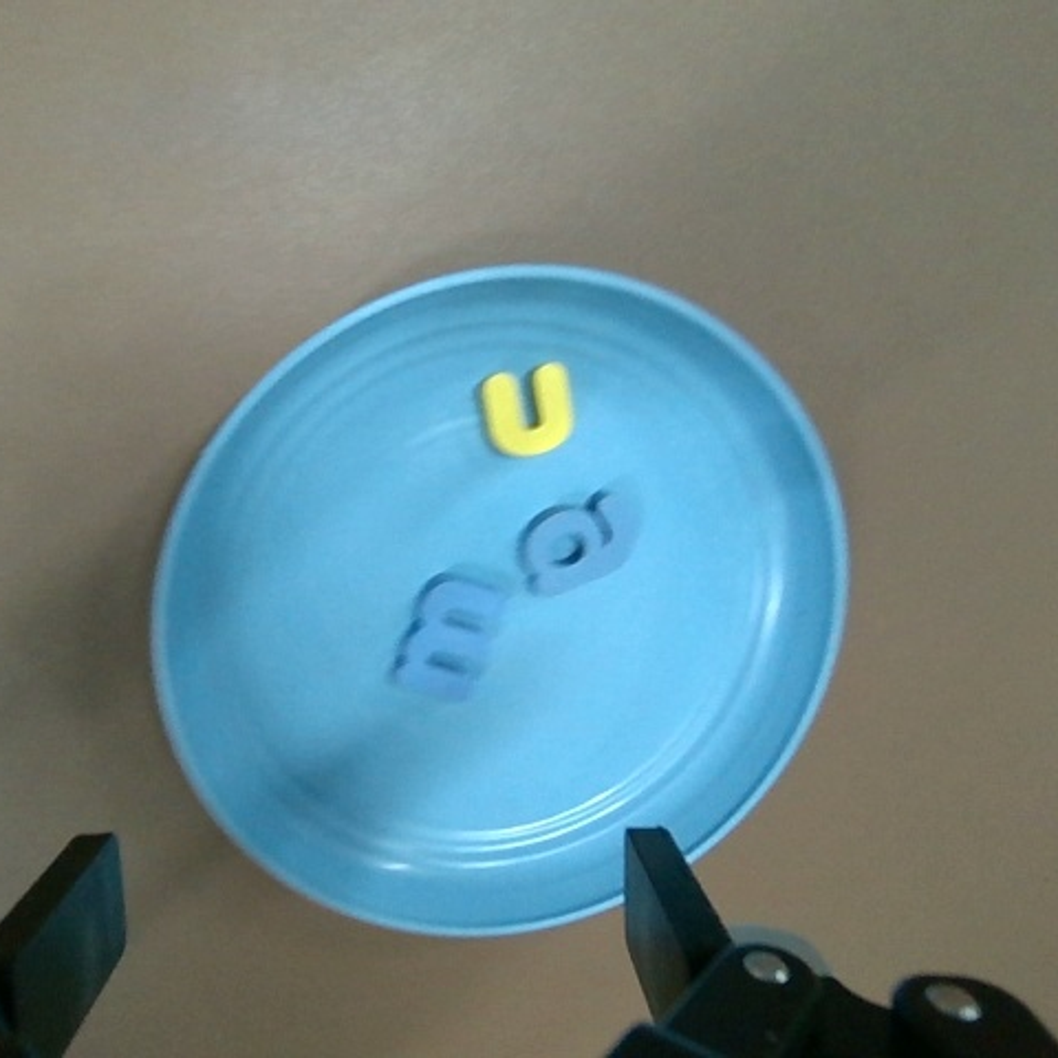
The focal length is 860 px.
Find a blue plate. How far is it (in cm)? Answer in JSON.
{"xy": [644, 695], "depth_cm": 26.6}
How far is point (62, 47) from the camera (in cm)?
20.2
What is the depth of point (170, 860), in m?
0.263
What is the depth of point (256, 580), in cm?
23.7
